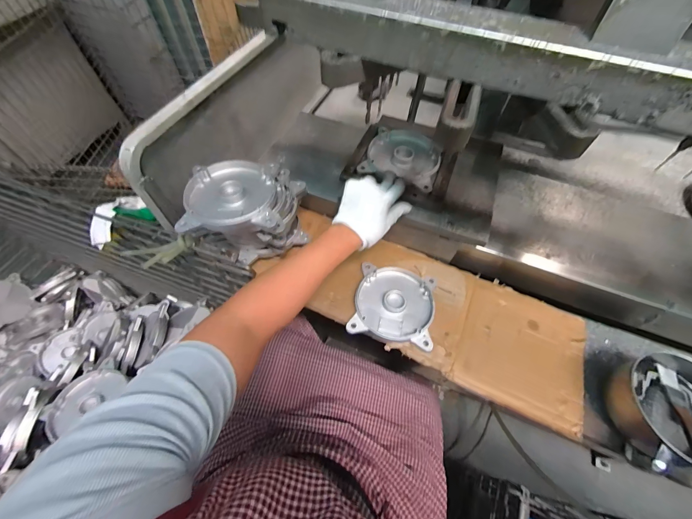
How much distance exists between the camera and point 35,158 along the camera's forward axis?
1284mm

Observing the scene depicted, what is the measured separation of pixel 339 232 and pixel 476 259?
0.316 meters

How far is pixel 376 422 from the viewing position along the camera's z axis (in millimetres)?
571

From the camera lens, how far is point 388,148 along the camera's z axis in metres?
0.598

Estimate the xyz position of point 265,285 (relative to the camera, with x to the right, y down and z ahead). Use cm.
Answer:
(-10.6, 3.4, 38.6)

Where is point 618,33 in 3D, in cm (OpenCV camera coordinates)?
(21.2, -17.5, 22.8)

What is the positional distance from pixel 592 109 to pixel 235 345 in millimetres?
418

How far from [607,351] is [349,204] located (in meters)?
0.517

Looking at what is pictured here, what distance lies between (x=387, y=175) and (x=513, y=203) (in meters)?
0.286

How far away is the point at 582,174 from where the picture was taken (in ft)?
2.703

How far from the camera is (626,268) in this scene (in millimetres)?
551

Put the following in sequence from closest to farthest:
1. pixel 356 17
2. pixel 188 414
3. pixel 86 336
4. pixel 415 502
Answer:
pixel 188 414, pixel 356 17, pixel 415 502, pixel 86 336

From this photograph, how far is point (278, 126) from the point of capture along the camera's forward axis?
788 millimetres

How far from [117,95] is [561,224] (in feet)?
7.234

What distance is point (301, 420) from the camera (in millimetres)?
531

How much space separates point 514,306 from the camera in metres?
0.542

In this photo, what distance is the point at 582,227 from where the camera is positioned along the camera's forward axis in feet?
1.935

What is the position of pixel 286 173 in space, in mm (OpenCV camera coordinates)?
(-108, -157, 535)

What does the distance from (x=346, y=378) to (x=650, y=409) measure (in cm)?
50.9

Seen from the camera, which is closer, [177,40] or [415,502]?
[415,502]

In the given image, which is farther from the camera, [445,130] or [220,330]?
[220,330]

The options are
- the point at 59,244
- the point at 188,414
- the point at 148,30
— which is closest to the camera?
the point at 188,414

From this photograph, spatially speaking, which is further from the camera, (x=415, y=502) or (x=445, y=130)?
(x=415, y=502)
